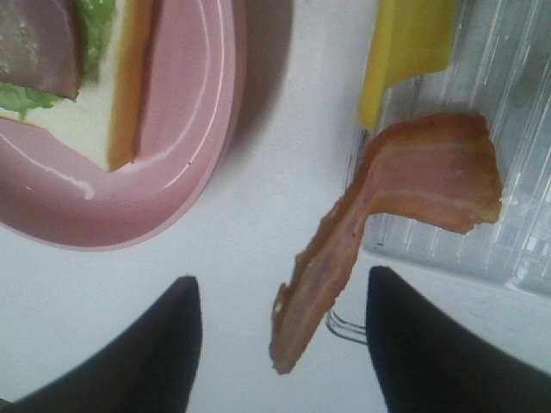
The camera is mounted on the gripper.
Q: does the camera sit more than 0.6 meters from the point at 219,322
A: no
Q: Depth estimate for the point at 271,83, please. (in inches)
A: 7.5 inches
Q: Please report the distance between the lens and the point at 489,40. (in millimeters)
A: 160 millimeters
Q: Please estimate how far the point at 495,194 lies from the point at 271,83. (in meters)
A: 0.103 meters
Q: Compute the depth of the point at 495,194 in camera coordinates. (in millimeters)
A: 171 millimeters
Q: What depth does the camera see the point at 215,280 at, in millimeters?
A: 246 millimeters
